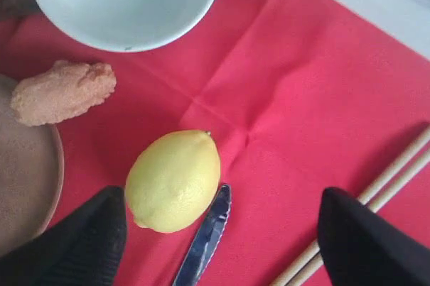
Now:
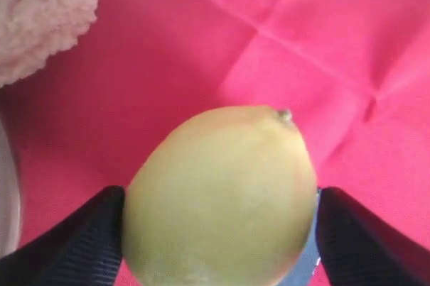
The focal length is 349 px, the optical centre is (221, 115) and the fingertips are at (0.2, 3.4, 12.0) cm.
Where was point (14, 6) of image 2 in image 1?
[80, 81]
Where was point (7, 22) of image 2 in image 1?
[76, 89]
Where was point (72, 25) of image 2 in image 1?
[102, 93]
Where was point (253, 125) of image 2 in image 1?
[194, 136]
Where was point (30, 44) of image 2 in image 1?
[84, 100]
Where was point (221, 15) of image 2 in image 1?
[175, 92]
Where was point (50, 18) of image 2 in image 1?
[94, 88]
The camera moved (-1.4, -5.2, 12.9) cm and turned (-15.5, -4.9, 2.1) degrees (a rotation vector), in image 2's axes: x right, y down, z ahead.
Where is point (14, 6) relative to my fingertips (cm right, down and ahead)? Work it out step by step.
Match in image 1: (80, 81)
Lens distortion: small
Corrected for the turn = (80, 81) rotated by (15.5, 4.9, -2.1) degrees = (103, -12)
Shift in x = 103 - 14 = 89 px
Pixels from centre = 103 - 221 = -118 px
Depth = (focal length * move right - pixels from centre * move ahead) / shift = (349 * (-1.4) - (-118) * 12.9) / 89 = (-488.6 - (-1522.2)) / 89 = 1033.6 / 89 = 11.6 cm
Right of the camera = (x - centre x) * depth / focal length = (14 - 221) * 11.6 / 349 = -6.9 cm
Down from the camera = (y - centre y) * depth / focal length = (6 - 115) * 11.6 / 349 = -3.6 cm
From the fingertips = (right, down, depth) - fingertips = (-6.9, -3.6, 11.6) - (0.2, 3.4, 12.0) = (-7.1, -7.0, -0.4) cm
Between the fingers? no
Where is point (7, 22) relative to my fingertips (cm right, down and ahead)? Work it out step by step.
Match in image 1: (76, 89)
Lens distortion: small
Corrected for the turn = (76, 89) rotated by (15.5, 4.9, -2.1) degrees = (100, -3)
Shift in x = 100 - 7 = 93 px
Pixels from centre = 100 - 221 = -121 px
Depth = (focal length * move right - pixels from centre * move ahead) / shift = (349 * (-1.4) - (-121) * 12.9) / 93 = (-488.6 - (-1560.9)) / 93 = 1072.3 / 93 = 11.5 cm
Right of the camera: about -6.9 cm
Down from the camera: about -3.0 cm
From the fingertips = (right, down, depth) - fingertips = (-6.9, -3.0, 11.5) - (0.2, 3.4, 12.0) = (-7.1, -6.4, -0.5) cm
Between the fingers? no
